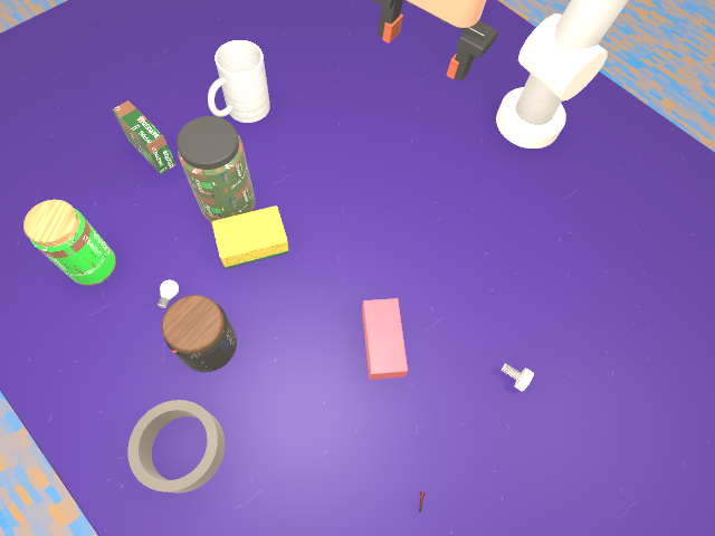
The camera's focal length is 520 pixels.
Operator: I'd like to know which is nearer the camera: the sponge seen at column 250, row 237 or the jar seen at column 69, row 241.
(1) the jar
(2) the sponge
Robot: 1
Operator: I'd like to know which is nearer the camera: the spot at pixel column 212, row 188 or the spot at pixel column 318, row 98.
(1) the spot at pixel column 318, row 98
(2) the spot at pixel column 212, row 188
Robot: 2
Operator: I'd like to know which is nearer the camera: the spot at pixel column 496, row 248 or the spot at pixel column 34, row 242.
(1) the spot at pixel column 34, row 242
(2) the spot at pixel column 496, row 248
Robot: 1
